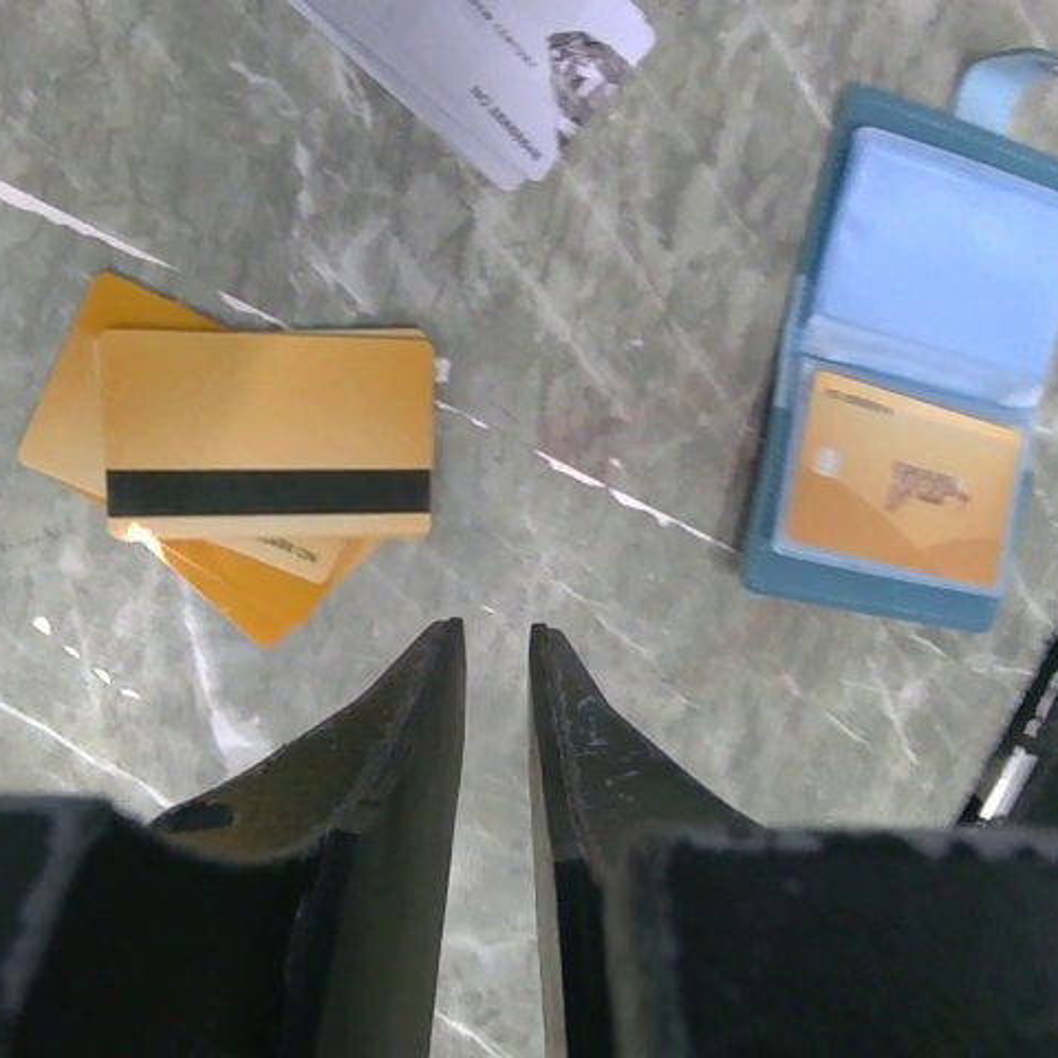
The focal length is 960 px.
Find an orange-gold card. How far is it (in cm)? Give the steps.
Pixel: (904, 474)
Edges: (886, 563), (925, 402)
Size in the image = √((925 − 886)² + (563 − 402)²) = 166 px
Actual size ≈ 5.4 cm
Distance = focal length × actual size ÷ size in the image = 960 × 5.4 ÷ 166 = 31.2 cm
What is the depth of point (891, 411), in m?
0.30
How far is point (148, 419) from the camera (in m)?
0.25
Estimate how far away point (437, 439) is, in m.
0.28
